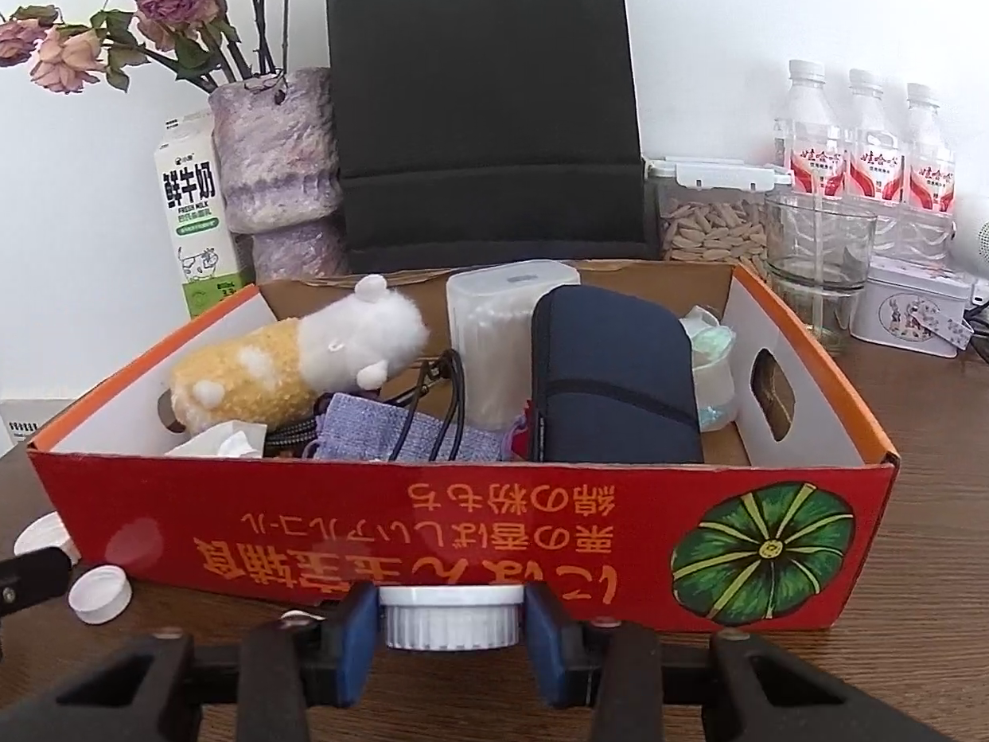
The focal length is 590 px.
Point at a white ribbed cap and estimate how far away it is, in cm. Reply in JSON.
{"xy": [451, 618], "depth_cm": 12.6}
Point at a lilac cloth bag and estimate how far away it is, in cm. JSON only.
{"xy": [395, 431], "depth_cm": 26.6}
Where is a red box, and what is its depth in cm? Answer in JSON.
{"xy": [531, 542], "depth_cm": 17.4}
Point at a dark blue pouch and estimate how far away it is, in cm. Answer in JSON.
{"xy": [610, 383], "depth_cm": 21.5}
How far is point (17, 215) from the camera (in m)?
0.734
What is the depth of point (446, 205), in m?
0.456
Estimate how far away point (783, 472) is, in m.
0.143
